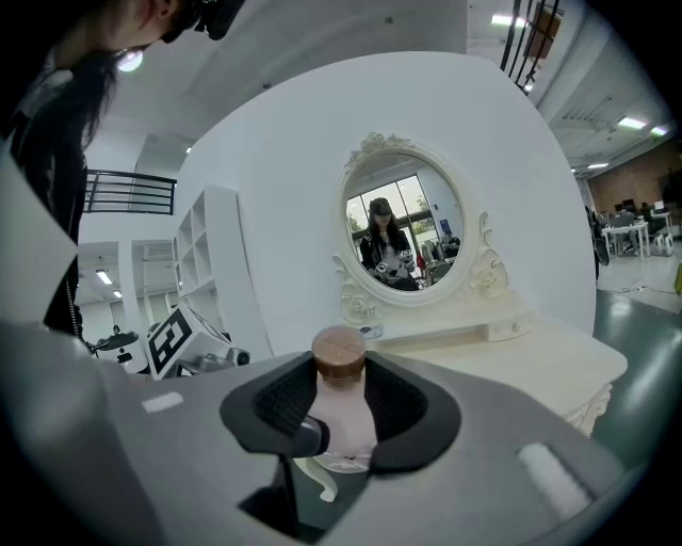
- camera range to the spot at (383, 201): 615 mm
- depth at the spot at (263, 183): 897 mm
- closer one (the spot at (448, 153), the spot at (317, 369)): The spot at (317, 369)
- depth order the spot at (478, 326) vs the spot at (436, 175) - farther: The spot at (436, 175)
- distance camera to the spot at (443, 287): 510 mm
